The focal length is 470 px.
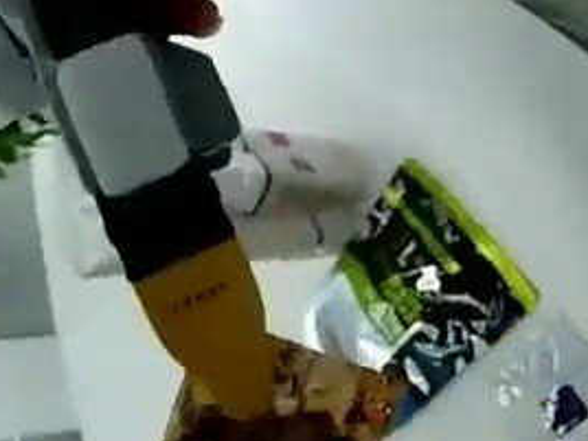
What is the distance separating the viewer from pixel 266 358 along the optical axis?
0.353 feet

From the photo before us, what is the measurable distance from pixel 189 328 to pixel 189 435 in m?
0.04

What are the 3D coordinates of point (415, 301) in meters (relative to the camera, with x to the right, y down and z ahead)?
(0.075, 0.048, 0.274)

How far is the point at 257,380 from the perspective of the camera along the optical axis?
0.354ft

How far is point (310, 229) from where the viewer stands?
0.964 feet

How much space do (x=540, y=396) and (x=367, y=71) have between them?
0.753ft

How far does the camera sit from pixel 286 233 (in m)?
0.28

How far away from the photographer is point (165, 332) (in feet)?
0.32

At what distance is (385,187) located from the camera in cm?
29.6

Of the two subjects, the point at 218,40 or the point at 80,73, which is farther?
the point at 218,40

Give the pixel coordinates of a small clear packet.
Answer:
(562, 389)

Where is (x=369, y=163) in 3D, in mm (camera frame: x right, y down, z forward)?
(51, -38, 308)

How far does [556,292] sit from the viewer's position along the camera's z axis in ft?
0.68

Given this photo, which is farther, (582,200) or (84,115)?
(582,200)

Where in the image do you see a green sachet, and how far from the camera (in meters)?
(428, 262), 0.268 meters

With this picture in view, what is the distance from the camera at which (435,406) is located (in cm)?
25.9

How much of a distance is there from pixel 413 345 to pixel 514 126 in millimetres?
142

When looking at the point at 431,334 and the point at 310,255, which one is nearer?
the point at 431,334

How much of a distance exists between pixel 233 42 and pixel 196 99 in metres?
0.36
